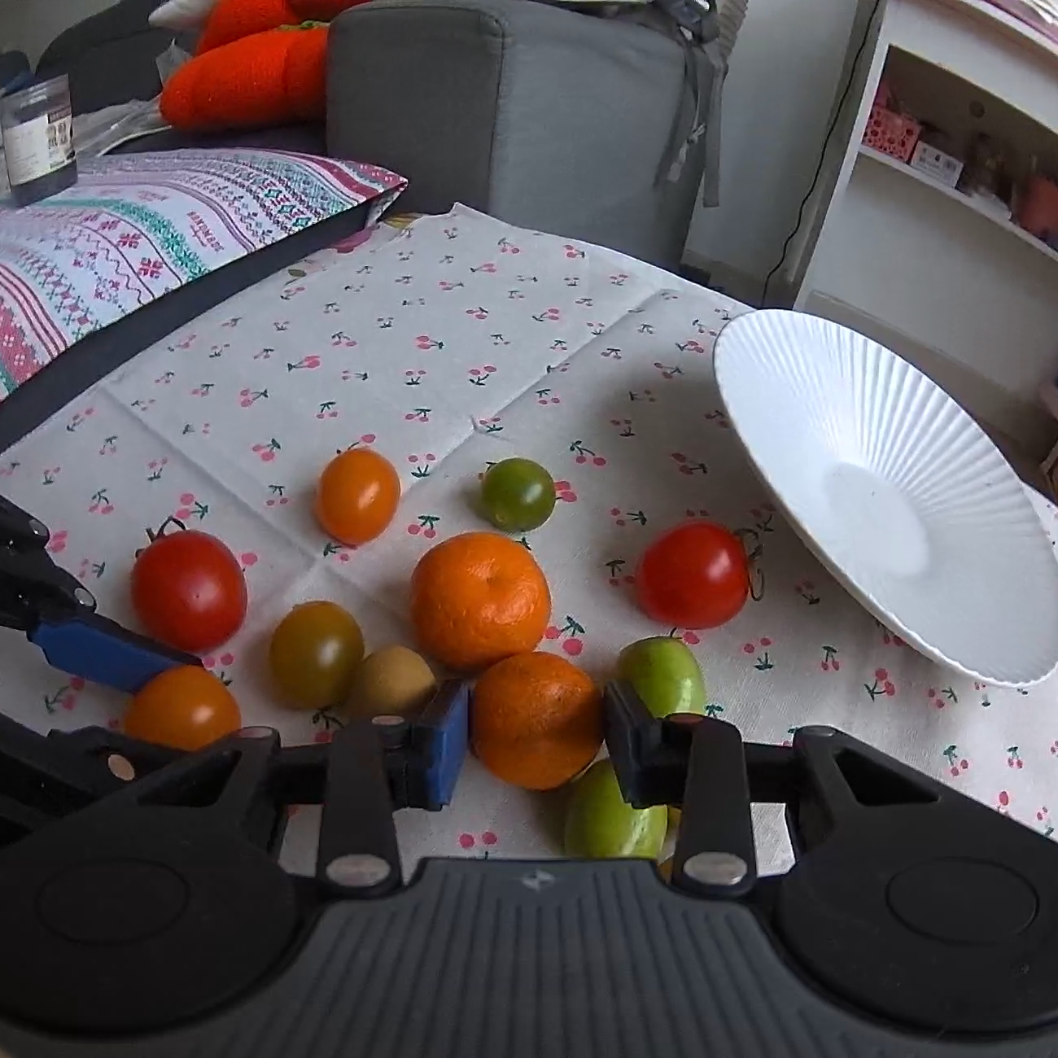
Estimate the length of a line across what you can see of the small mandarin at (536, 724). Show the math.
Actual size ≈ 3.7 cm
Edge pixels: (536, 652), (536, 791)
Size in the image = 791 - 652 = 139 px
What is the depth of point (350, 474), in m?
0.200
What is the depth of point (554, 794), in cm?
16.1
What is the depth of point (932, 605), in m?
0.225
